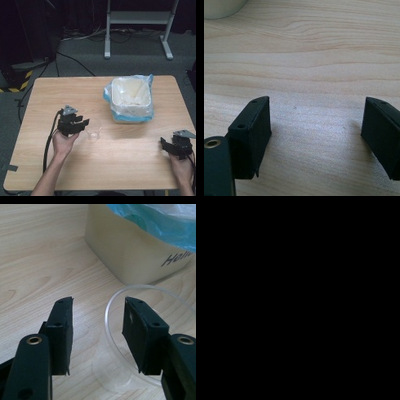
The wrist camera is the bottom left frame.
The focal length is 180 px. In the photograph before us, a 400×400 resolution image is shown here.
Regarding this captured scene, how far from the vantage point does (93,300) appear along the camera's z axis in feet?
0.77

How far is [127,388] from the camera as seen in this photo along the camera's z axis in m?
0.18

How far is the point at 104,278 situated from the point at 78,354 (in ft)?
0.40

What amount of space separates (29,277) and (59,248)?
7.5 centimetres

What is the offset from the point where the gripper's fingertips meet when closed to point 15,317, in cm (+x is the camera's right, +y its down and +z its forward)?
(-9.3, 1.1, 8.0)

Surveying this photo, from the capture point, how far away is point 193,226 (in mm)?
160

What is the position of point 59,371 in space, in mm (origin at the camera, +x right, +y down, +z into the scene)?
(-17, 31, 78)

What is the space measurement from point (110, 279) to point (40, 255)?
0.11m

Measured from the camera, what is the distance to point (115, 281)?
0.862ft

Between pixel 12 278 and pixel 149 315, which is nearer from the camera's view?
pixel 149 315

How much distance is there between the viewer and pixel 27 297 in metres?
0.21

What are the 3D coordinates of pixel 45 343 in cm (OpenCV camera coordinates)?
(-2.0, 1.6, 6.6)

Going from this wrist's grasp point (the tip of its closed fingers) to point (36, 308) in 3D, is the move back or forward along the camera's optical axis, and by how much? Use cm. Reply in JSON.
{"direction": "forward", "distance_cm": 9.3}

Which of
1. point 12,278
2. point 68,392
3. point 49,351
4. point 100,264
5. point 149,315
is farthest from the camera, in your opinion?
point 100,264

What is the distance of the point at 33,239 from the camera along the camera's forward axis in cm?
27.5

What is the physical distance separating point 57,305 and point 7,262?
188mm

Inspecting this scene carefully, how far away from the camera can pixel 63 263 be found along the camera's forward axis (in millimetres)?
259

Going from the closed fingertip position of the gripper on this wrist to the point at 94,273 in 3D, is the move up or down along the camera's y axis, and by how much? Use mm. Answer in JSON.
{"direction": "up", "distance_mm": 50}

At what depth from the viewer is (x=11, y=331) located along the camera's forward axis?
18.4cm

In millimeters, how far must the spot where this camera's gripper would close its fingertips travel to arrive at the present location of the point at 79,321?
101

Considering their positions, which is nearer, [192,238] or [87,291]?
[192,238]

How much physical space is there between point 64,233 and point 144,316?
0.26m

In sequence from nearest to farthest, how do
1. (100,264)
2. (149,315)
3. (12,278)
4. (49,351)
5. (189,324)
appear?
(49,351) → (149,315) → (12,278) → (189,324) → (100,264)

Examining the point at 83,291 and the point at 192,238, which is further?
the point at 83,291

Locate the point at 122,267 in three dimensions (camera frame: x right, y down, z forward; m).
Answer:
(0.033, -0.048, 0.247)

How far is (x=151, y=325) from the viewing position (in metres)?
0.08

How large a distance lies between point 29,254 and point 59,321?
0.700 feet
